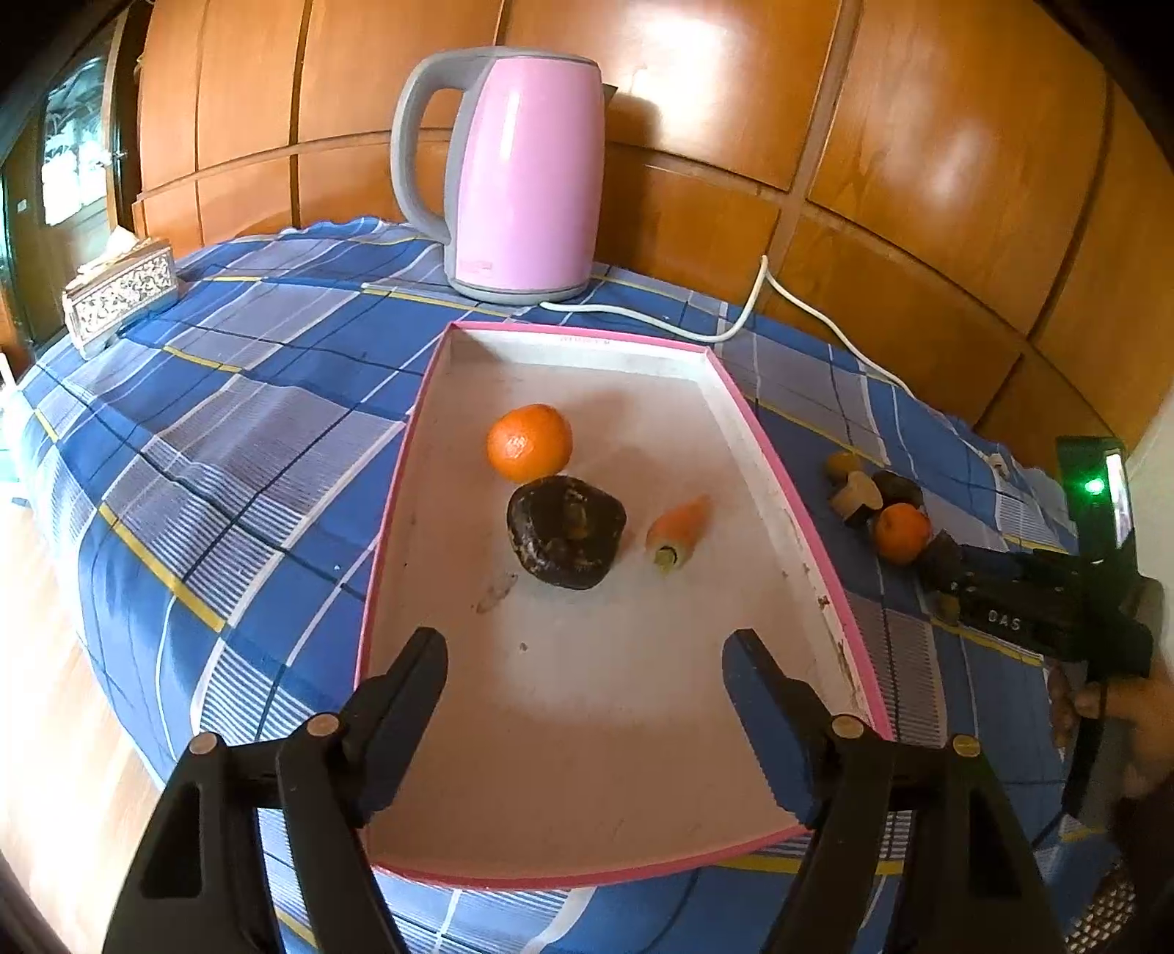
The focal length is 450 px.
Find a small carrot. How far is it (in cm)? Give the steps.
Pixel: (679, 528)
Opposite edges: (664, 512), (695, 543)
Size in the image = √((695 - 664)² + (543 - 512)²) = 44 px
True size ≈ 2.0 cm
Depth = focal length · true size / size in the image = 450 · 2.0 / 44 = 20.5 cm
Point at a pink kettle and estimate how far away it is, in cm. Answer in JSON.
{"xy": [523, 173], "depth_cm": 28.4}
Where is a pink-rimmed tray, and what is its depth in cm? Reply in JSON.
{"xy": [585, 750], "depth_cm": 14.2}
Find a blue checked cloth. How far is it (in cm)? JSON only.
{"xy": [205, 472], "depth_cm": 19.0}
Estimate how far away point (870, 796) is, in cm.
5.0
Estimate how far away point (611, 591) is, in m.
0.189
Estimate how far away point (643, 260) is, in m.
0.485
